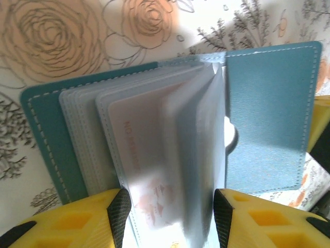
In this image, the pale credit card at pixel x=136, y=170 sits on the gripper's left.
The distance from the fingertips to the card holder at pixel x=268, y=119 is 76 millimeters.
